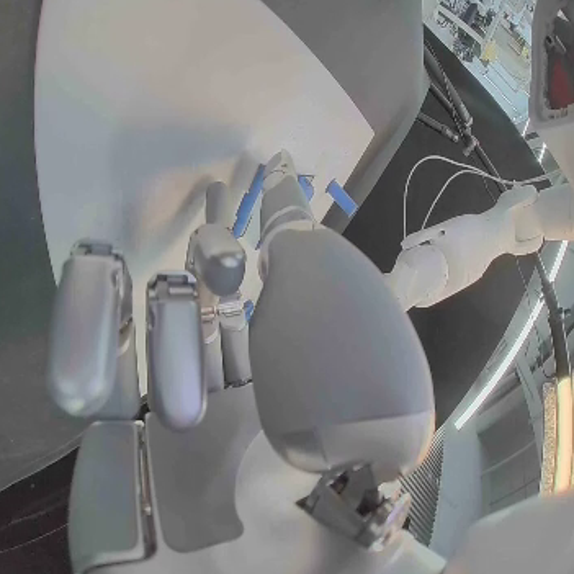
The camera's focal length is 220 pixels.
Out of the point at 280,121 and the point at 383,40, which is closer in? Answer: The closer one is the point at 280,121.
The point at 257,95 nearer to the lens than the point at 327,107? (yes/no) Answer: Yes.
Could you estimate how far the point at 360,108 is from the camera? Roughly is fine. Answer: About 20 centimetres from the camera.
